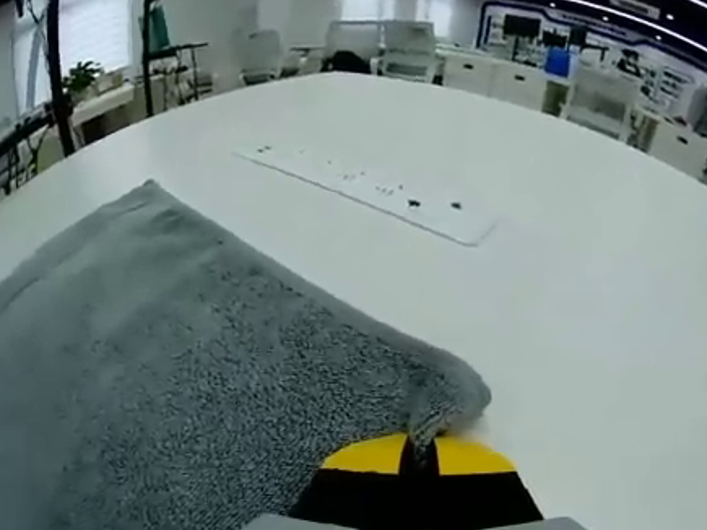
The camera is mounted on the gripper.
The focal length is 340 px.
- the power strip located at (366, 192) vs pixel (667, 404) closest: pixel (667, 404)
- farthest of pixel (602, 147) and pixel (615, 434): pixel (602, 147)
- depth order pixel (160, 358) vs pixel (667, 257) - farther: pixel (667, 257)
